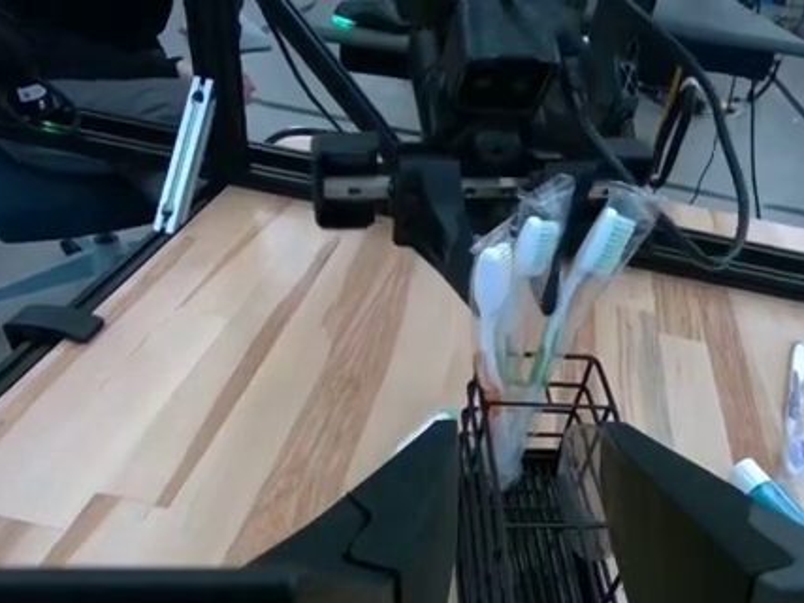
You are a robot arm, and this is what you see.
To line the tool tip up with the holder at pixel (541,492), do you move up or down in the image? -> down
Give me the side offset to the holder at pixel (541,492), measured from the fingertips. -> right: 3.2 centimeters
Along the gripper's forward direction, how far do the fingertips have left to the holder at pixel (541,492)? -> approx. 23.1 centimeters
